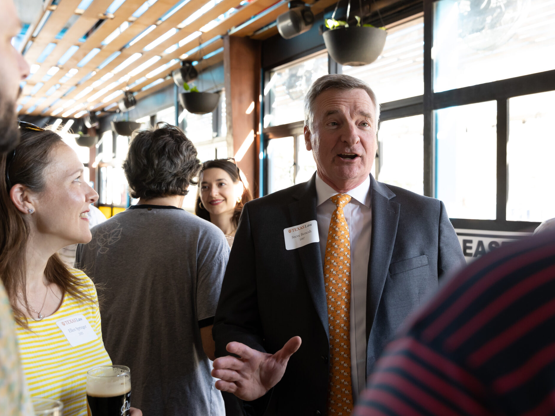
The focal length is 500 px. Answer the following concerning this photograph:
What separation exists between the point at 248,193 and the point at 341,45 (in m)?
1.43

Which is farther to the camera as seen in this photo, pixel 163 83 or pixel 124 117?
pixel 124 117

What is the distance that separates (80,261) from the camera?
2225 mm

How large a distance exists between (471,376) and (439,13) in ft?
14.9

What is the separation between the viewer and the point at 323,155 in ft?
6.54

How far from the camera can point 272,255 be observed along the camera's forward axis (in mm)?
1867

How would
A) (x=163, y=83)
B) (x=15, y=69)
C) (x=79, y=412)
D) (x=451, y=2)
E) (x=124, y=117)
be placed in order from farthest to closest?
(x=124, y=117) → (x=163, y=83) → (x=451, y=2) → (x=79, y=412) → (x=15, y=69)

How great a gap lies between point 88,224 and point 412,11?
4.01m

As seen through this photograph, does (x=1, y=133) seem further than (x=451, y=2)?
No

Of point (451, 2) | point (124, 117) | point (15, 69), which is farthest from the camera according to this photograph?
point (124, 117)

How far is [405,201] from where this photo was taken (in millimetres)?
1906

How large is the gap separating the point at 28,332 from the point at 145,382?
2.22 ft

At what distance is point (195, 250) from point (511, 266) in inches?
71.0

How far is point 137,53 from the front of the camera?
7892 mm

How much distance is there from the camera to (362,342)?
67.0 inches

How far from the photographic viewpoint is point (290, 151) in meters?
6.95

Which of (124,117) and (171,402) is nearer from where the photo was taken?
(171,402)

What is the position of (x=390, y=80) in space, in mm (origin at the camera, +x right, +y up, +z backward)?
(1191, 1346, -5175)

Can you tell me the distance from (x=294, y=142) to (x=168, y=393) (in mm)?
5091

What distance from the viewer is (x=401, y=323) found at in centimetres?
170

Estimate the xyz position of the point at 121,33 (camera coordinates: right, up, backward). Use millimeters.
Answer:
(-2107, 2359, -6890)

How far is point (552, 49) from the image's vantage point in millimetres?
3508

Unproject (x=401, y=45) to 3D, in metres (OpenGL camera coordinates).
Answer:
(1.27, 1.66, -5.01)
